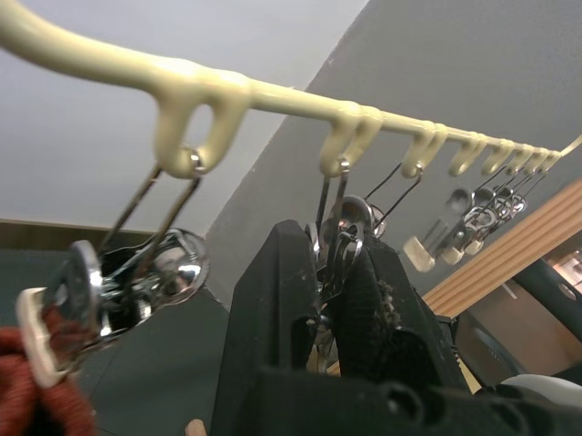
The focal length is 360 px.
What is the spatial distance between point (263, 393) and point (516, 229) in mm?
480

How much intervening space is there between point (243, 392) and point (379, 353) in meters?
0.026

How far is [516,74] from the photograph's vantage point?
0.631 metres

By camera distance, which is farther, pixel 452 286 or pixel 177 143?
pixel 452 286

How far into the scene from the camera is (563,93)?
57.9cm

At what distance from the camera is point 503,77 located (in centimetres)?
65.1

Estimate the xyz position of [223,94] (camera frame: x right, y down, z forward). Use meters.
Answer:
(-0.014, -0.026, 0.076)

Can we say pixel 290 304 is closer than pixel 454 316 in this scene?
Yes

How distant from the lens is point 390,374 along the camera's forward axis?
6.7 centimetres

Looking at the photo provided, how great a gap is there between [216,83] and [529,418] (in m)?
0.081

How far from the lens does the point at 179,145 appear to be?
78 mm

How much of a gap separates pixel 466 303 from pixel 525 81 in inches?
16.49

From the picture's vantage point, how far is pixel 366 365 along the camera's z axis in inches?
2.73

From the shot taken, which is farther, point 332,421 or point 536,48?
point 536,48

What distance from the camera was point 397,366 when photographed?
6.6 centimetres

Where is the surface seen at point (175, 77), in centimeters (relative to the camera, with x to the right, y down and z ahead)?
(-2.3, -2.8, 7.0)

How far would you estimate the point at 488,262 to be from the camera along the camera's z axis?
0.459 metres
